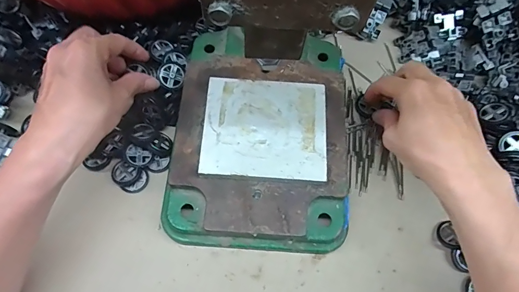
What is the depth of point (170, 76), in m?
0.35
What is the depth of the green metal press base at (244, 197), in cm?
32.7
